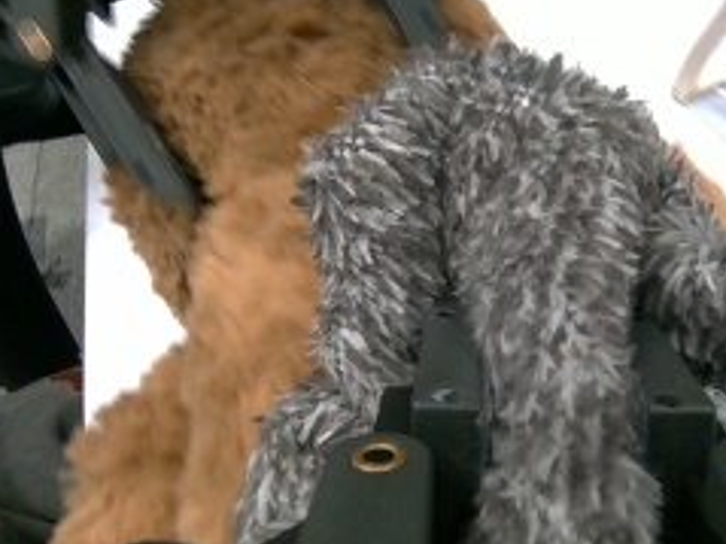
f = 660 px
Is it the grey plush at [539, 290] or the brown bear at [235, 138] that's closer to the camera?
The grey plush is closer to the camera.
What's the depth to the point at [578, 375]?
It's about 0.072 m away.
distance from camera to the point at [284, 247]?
It's 0.160 m away.
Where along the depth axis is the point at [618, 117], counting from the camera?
The camera is 0.103 m from the point at [618, 117].
